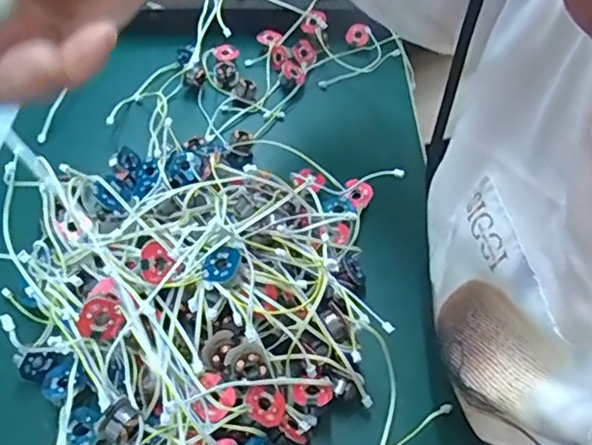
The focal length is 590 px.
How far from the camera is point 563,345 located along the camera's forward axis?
21.3 centimetres

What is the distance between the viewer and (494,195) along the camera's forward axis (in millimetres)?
251

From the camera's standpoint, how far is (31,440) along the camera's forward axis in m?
0.280

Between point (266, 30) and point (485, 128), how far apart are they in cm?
28.9

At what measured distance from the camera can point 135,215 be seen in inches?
11.49

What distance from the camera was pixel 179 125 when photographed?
450 mm

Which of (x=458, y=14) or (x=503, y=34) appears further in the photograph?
(x=458, y=14)

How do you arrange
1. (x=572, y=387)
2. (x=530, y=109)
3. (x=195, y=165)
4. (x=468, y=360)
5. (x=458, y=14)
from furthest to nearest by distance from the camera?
(x=195, y=165) > (x=458, y=14) > (x=468, y=360) > (x=530, y=109) > (x=572, y=387)

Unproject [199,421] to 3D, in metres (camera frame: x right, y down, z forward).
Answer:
(-0.042, 0.088, 0.261)

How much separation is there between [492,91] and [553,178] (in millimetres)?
52

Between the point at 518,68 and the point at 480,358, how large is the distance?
0.123 meters

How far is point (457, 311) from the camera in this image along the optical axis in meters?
0.271

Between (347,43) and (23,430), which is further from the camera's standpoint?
(347,43)

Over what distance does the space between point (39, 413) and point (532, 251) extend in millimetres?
240

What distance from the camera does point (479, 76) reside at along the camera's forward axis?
26.3 cm

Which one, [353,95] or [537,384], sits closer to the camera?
[537,384]

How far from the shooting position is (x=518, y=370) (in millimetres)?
235

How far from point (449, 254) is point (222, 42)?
0.958 ft

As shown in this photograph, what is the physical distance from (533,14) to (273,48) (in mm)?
285

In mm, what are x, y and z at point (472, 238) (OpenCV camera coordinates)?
(77, 7, 258)

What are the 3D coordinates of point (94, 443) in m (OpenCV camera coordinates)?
(-0.091, 0.100, 0.268)

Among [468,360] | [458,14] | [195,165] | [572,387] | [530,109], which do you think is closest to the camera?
[572,387]

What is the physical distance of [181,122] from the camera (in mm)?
451
